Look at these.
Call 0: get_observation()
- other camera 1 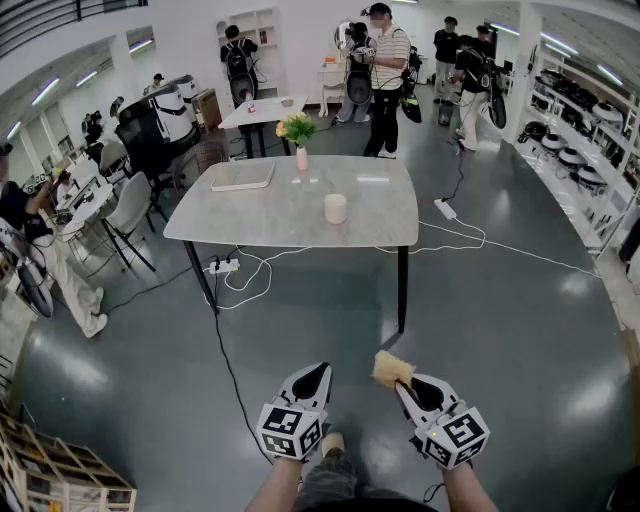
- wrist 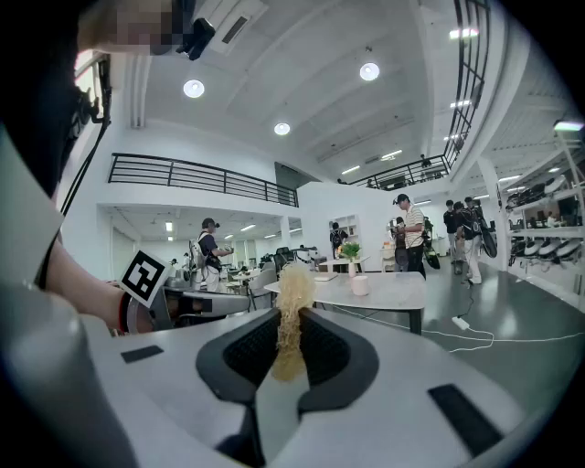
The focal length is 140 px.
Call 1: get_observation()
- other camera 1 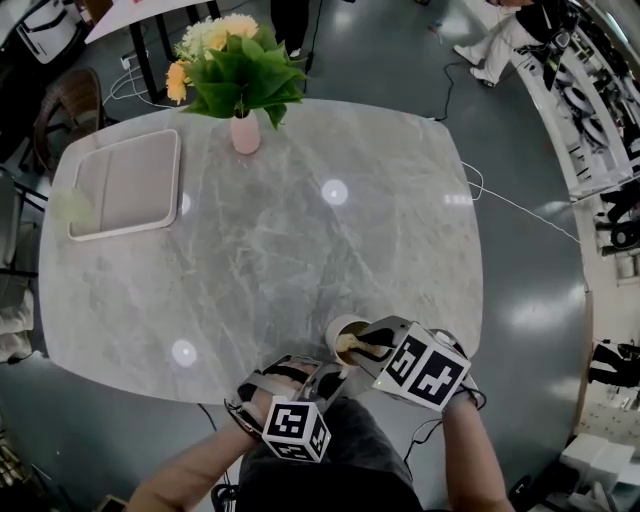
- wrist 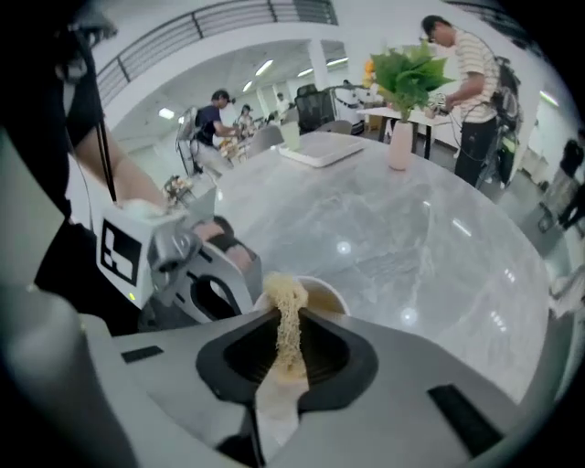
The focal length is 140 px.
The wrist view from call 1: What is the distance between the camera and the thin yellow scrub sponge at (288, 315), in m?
0.09m

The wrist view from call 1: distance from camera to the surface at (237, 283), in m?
0.12m

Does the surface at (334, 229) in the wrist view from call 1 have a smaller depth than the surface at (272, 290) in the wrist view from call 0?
yes

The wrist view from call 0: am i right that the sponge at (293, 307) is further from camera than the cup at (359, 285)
no

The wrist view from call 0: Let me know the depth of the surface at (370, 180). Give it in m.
4.99m

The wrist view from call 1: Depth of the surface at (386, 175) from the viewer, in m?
0.29m

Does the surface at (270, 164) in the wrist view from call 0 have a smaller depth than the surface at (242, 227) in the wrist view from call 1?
no

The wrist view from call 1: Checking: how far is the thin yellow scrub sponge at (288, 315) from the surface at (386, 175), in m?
0.38m

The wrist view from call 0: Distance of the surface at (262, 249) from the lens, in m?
5.46m

